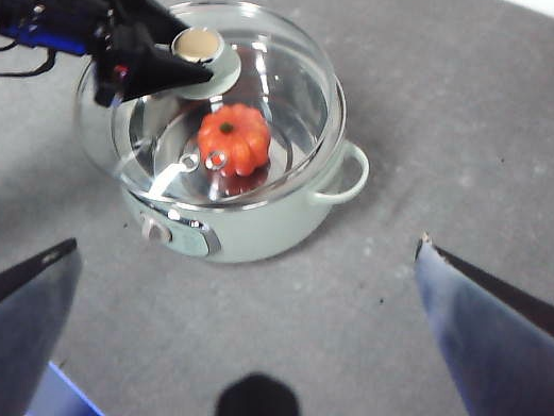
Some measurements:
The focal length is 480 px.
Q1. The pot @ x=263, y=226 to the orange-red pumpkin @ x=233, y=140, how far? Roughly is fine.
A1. Roughly 0.10 m

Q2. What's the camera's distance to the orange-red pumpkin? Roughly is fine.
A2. Roughly 0.49 m

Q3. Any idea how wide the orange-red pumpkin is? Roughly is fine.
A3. Roughly 0.08 m

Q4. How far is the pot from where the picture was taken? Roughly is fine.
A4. Roughly 0.45 m

